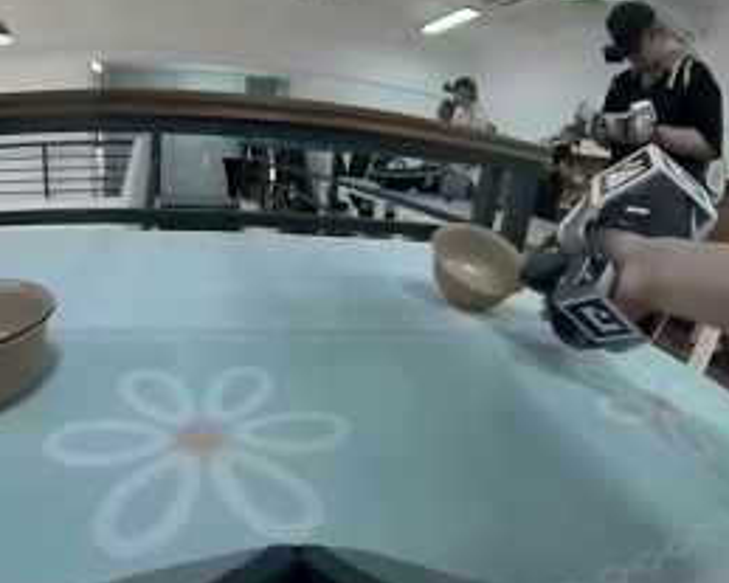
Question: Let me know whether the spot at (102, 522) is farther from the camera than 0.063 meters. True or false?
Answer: True

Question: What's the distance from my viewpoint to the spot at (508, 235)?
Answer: 106.0 centimeters

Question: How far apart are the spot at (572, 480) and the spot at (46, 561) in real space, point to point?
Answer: 26.1 centimeters

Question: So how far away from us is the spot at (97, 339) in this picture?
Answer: 28.0 centimeters

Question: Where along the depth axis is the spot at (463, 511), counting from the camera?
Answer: 18.7 centimeters

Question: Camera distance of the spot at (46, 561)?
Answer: 11.1 centimeters

